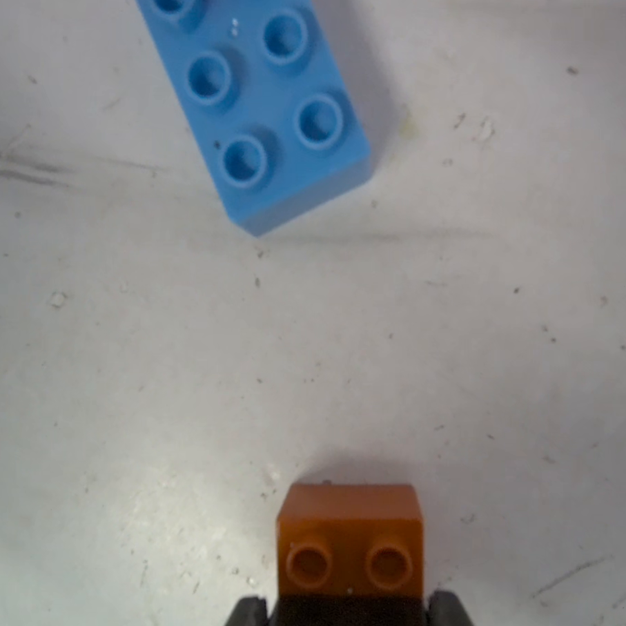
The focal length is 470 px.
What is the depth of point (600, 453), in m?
0.11
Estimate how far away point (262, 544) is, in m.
0.12
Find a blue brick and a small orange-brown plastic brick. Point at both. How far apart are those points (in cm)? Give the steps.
Blue brick: at (223, 5), depth ≈ 8.9 cm
Small orange-brown plastic brick: at (348, 529), depth ≈ 10.1 cm
Gap across the image ≈ 10.0 cm
Depth gap = 10.1 - 8.9 = 1.2 cm
Total distance = sqrt(gap across the image^2 + depth gap^2) = sqrt(10.0^2 + 1.2^2) = 10.1 cm
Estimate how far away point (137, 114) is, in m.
0.11
